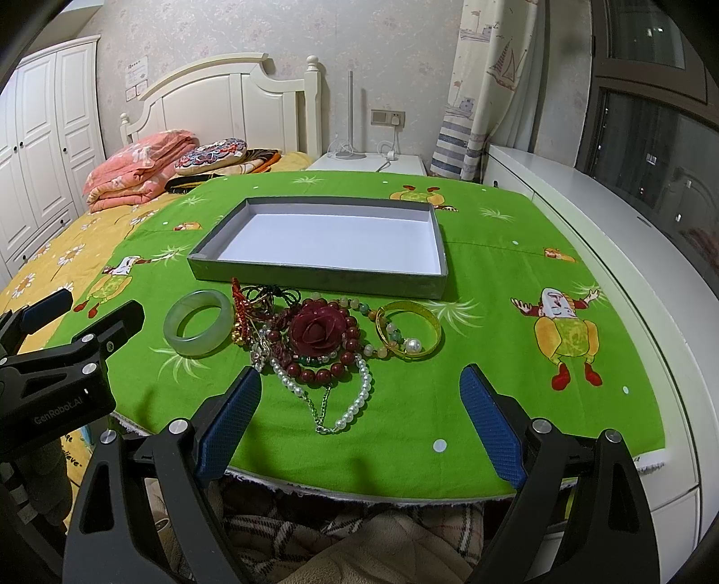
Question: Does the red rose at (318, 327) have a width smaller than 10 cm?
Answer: Yep.

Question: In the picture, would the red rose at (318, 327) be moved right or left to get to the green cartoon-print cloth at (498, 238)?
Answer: Right.

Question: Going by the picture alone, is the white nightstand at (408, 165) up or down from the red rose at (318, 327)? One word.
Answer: Up.

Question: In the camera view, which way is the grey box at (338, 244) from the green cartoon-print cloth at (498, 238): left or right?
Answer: Left.

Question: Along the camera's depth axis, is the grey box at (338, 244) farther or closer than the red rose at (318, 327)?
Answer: Farther.

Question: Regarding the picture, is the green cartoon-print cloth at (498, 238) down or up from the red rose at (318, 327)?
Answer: Up.

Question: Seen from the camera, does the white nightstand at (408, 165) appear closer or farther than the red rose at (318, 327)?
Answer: Farther.

